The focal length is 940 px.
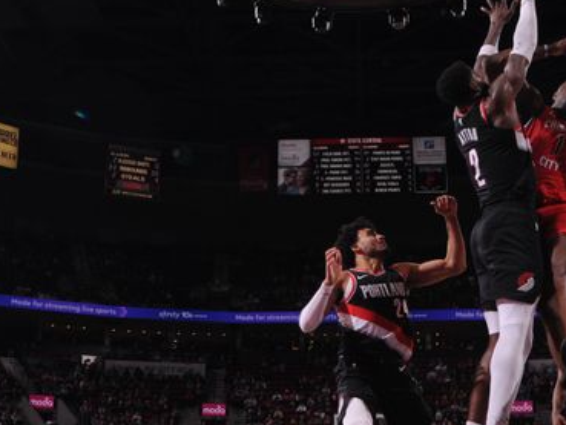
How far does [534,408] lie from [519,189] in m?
26.4

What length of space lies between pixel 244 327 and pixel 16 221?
9.02m

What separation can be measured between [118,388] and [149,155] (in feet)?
25.3

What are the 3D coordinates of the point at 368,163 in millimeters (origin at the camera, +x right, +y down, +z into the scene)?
(2445, -1398, 26612)

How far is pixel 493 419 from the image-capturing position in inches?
197

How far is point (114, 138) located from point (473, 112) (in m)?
28.5

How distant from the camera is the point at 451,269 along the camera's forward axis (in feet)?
20.9

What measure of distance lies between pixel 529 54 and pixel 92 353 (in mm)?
29439

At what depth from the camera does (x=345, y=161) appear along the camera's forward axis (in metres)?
26.7

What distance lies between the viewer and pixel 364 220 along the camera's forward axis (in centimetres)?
679

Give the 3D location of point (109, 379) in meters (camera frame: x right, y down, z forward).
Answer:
(-5.78, 5.57, 31.55)

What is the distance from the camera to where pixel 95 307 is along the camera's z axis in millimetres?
31472

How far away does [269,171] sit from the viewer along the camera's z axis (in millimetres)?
29696

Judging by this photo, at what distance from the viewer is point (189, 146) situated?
33.9 m

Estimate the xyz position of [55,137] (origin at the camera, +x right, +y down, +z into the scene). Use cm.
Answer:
(-787, -261, 3269)

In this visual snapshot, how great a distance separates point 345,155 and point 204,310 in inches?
350

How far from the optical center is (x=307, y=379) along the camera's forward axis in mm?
32381

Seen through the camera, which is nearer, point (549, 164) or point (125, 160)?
point (549, 164)

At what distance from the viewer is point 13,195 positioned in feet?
109
